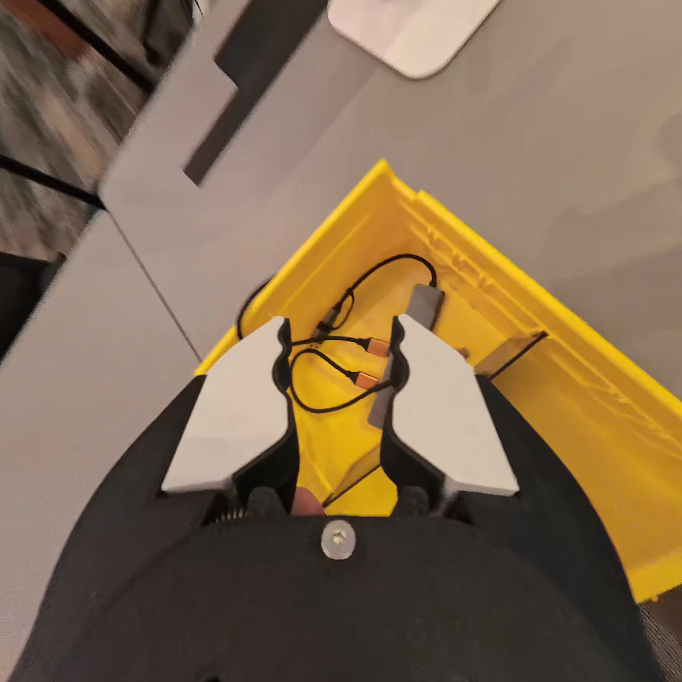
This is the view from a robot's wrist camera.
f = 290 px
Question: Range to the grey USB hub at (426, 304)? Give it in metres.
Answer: I'd say 0.254 m.

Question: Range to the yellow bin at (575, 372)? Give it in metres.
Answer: I'd say 0.176 m.

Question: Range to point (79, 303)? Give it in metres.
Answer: I'd say 0.481 m.

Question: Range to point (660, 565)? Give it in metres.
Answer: I'd say 0.164 m.

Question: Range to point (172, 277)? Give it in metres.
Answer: I'd say 0.397 m.

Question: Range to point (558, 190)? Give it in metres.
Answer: I'd say 0.232 m.

